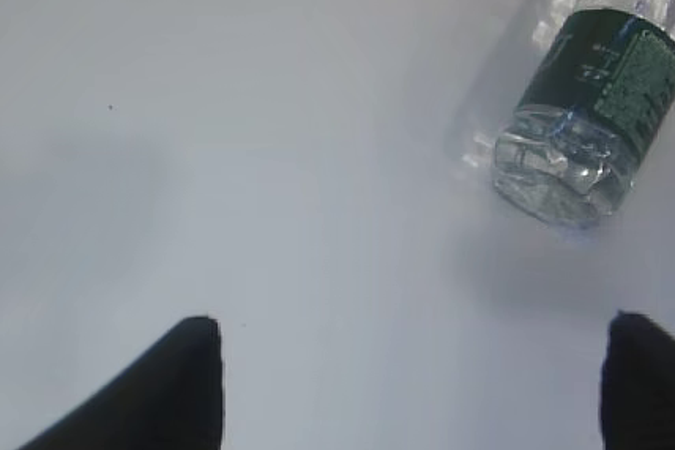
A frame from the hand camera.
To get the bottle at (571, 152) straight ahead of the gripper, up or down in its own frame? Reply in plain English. In the gripper's own frame, the vertical direction toward the bottle at (571, 152) is down.
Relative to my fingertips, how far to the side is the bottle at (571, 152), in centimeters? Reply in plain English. Measured sideways from the fingers, the position of the bottle at (571, 152) is 6.7 cm right.
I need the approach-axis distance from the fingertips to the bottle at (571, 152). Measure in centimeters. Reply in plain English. For the fingertips to be even with the bottle at (571, 152), the arm must advance 19.5 cm.
